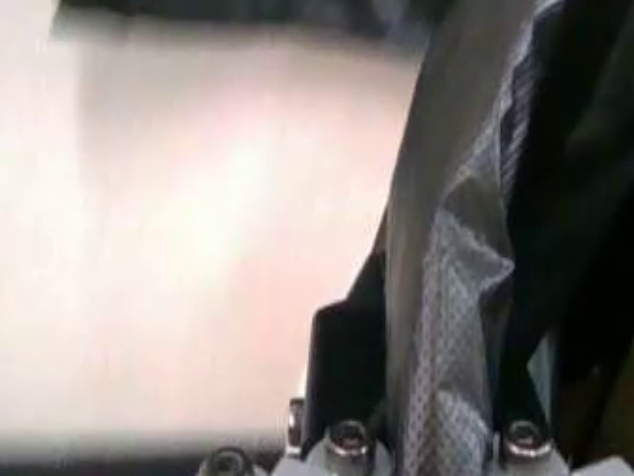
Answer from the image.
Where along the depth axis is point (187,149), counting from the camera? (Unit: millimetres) about 351 millimetres
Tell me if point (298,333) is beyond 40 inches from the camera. nope
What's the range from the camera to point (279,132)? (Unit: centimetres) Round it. about 36 centimetres
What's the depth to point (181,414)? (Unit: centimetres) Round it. about 44 centimetres
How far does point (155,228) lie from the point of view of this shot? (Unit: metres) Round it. about 0.37 metres
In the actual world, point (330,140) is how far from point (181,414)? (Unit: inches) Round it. about 8 inches
